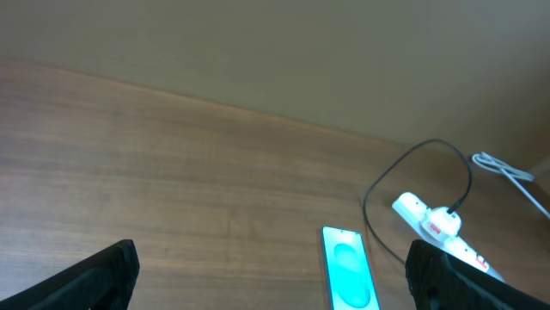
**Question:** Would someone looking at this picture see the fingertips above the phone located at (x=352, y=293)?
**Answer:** Yes.

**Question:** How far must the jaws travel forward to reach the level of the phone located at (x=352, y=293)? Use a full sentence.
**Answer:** Along the gripper's pointing direction, the phone lies ahead of the fingertips by 7.2 inches.

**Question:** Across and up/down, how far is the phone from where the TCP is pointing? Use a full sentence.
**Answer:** Depth aside, aligning with the phone needs a move of 4.1 inches to the right and 10.1 inches down.

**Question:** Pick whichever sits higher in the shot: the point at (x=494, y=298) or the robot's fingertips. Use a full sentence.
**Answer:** In the shot, the robot's fingertips appear higher than the point at (x=494, y=298).

